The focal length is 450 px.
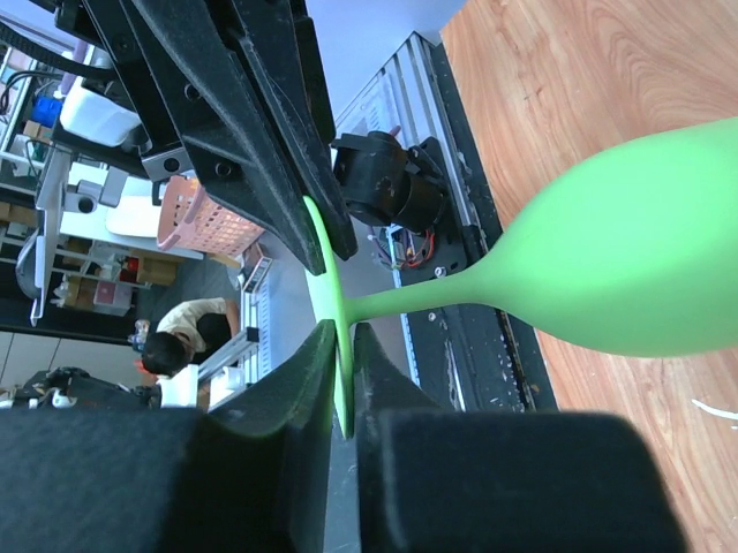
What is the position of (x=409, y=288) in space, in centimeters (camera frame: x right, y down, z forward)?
(1.5, 0.5, 14.8)

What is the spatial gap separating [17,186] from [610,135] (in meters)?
4.605

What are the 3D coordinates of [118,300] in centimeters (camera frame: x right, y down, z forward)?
(-250.0, 26.9, 450.1)

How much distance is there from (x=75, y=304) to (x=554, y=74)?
4845 mm

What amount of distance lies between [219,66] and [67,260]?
5056mm

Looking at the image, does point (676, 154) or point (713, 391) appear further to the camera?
point (713, 391)

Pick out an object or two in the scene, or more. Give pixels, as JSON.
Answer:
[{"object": "wine glass", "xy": [646, 242]}]

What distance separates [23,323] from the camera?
142.79 inches

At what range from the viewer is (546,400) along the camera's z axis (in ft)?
1.296

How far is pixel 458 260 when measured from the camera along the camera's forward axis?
0.497m

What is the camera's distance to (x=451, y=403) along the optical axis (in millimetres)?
464

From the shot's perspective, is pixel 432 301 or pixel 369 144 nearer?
pixel 432 301

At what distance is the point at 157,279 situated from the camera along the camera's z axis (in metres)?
4.415

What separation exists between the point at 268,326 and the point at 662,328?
0.756 m

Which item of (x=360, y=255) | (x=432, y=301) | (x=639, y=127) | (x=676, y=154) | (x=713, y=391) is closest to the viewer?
(x=676, y=154)

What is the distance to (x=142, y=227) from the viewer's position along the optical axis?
3468mm

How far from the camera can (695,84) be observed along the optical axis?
0.350m

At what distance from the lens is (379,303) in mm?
142
